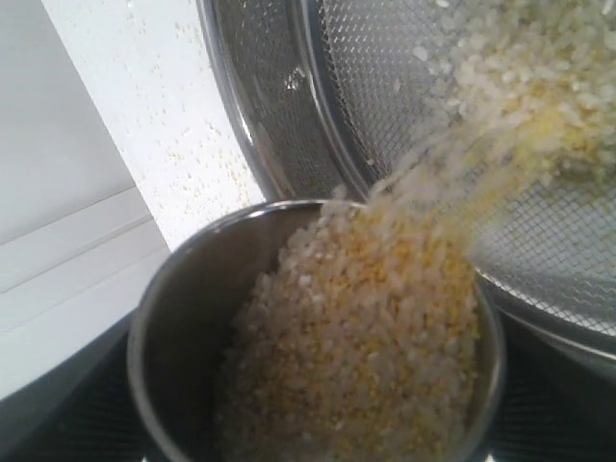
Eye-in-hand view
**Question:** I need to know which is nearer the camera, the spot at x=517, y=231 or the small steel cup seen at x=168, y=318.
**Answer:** small steel cup seen at x=168, y=318

